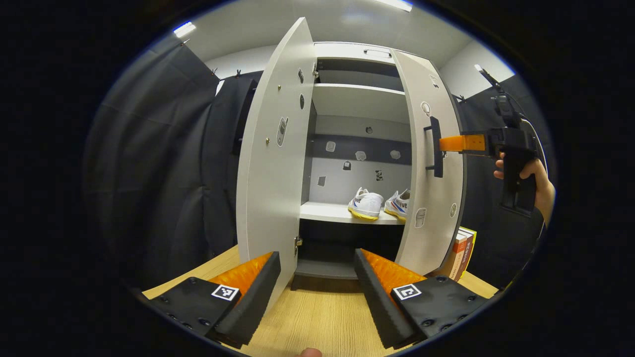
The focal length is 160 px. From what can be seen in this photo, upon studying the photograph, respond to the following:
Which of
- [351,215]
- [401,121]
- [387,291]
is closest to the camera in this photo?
[387,291]

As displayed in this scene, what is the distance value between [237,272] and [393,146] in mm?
732

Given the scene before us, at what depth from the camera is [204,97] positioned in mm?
722

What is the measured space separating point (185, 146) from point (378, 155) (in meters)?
1.03

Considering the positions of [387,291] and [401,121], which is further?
[401,121]

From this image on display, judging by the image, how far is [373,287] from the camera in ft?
0.26

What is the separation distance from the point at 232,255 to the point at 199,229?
1.446 ft

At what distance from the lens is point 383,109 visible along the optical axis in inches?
21.13

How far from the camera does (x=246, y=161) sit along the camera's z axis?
0.528ft

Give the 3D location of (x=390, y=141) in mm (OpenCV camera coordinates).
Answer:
(335, -198, 643)

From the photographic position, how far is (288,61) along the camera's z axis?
20.4 centimetres

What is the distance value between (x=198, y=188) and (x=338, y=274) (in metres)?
0.89

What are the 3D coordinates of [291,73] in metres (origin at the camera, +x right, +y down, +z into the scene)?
(-0.046, -0.231, 0.235)

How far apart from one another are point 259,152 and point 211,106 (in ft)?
3.40

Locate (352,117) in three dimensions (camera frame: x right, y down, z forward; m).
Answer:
(0.162, -0.318, 0.650)

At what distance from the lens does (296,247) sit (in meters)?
0.40

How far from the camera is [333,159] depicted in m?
0.67

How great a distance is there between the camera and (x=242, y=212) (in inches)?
6.25

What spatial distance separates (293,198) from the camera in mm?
352

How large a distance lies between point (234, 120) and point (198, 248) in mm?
988

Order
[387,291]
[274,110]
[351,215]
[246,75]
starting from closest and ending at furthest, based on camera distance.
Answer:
[387,291] → [274,110] → [351,215] → [246,75]

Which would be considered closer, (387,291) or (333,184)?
(387,291)

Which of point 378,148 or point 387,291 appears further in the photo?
point 378,148
